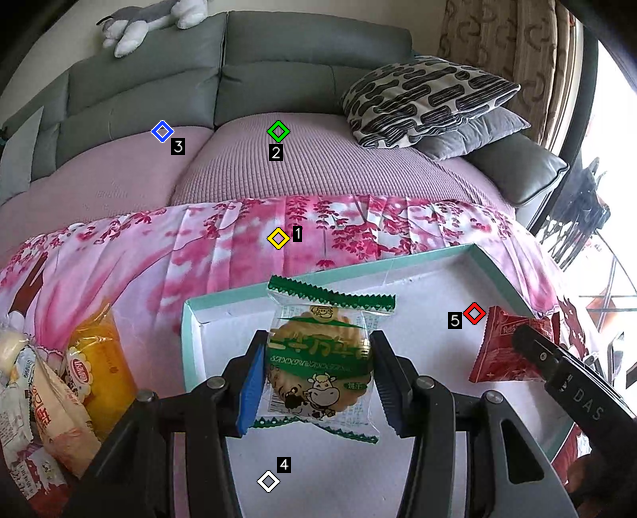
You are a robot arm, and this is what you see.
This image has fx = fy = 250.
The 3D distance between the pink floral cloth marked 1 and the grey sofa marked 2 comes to 37.7 cm.
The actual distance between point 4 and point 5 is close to 22.8 cm.
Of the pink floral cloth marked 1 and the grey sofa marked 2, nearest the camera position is the pink floral cloth.
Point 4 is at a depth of 10.6 cm.
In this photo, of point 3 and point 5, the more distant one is point 3.
